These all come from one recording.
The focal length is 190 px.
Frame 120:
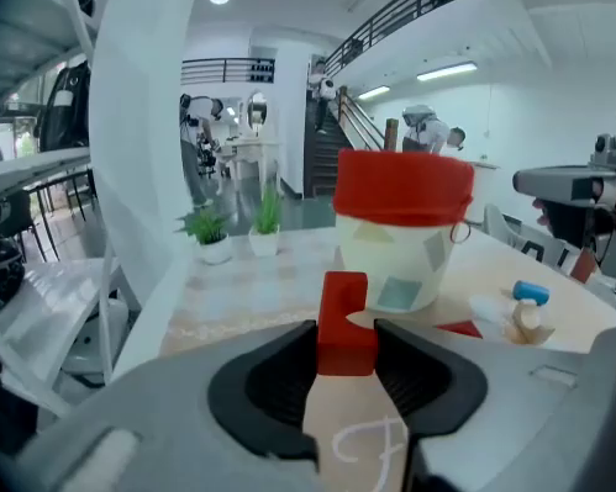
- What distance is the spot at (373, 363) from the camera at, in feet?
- 0.3 feet.
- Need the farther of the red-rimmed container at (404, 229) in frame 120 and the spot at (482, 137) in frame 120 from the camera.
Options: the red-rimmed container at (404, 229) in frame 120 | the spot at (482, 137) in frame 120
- the spot at (482, 137) in frame 120
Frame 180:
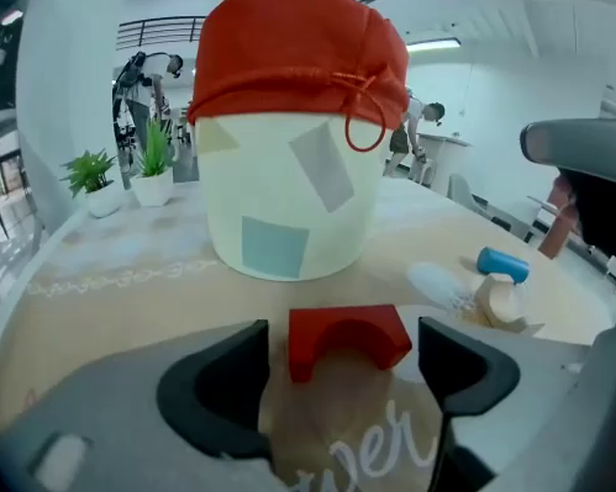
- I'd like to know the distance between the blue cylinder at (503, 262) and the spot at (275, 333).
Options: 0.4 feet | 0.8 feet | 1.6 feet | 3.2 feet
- 0.8 feet
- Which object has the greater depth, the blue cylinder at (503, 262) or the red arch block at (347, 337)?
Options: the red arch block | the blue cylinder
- the blue cylinder
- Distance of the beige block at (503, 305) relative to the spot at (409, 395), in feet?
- 0.4 feet.
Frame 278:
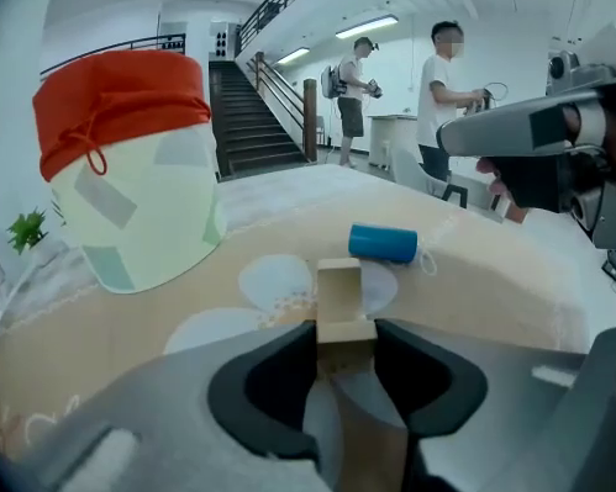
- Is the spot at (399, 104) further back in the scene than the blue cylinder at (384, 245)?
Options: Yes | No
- Yes
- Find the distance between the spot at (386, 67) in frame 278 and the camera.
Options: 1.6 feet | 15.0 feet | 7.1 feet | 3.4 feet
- 7.1 feet
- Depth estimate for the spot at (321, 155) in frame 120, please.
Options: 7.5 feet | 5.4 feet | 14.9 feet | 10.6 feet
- 10.6 feet
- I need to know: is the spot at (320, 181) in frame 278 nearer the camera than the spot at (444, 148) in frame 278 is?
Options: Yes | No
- No
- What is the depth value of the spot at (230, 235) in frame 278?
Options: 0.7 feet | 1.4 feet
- 0.7 feet
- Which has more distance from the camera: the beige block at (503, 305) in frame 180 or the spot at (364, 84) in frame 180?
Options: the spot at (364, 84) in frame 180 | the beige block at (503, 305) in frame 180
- the beige block at (503, 305) in frame 180
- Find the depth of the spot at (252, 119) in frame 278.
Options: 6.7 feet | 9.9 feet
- 9.9 feet
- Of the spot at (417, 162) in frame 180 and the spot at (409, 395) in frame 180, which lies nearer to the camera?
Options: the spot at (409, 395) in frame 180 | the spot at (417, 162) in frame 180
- the spot at (409, 395) in frame 180
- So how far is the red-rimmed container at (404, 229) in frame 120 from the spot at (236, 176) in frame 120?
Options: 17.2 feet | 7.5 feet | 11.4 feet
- 11.4 feet
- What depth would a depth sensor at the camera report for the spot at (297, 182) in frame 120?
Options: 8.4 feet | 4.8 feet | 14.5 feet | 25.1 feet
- 8.4 feet
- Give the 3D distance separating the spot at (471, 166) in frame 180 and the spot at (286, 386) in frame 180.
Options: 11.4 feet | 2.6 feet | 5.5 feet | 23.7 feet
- 11.4 feet
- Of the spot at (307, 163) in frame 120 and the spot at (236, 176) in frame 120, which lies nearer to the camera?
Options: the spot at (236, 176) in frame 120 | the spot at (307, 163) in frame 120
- the spot at (307, 163) in frame 120
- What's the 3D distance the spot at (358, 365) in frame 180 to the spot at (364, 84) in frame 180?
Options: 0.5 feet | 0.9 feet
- 0.5 feet
